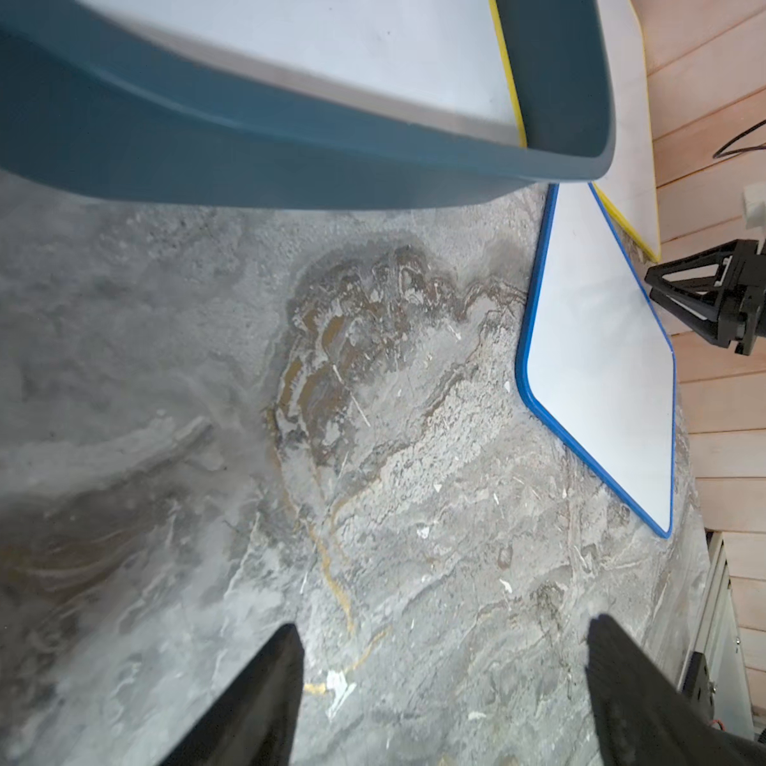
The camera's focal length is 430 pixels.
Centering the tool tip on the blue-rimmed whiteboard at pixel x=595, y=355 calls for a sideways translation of 116 mm right.
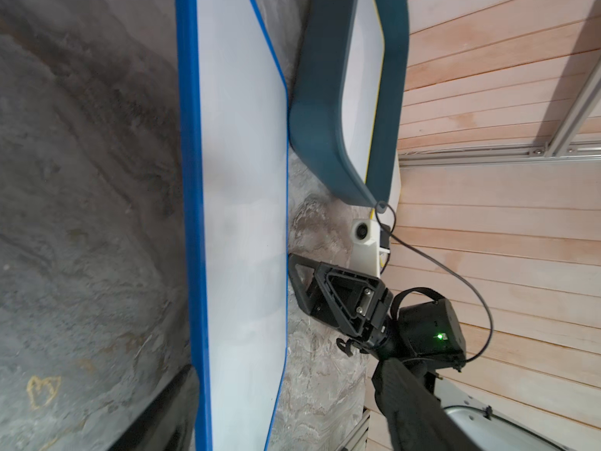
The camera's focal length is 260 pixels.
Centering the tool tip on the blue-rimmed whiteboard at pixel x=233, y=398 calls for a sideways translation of 34 mm left.
